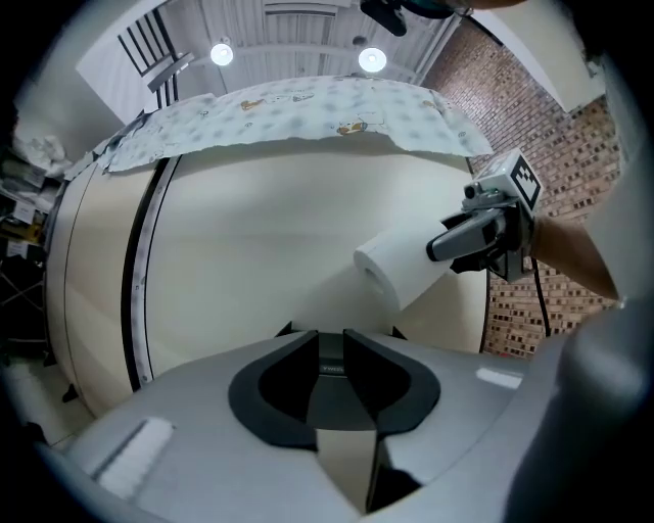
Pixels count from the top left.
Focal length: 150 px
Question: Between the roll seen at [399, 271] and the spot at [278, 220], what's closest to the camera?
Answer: The closer one is the roll seen at [399, 271].

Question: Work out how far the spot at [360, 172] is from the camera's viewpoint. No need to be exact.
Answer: Close to 287 millimeters.

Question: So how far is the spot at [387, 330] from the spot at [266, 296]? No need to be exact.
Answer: It's about 223 millimeters.

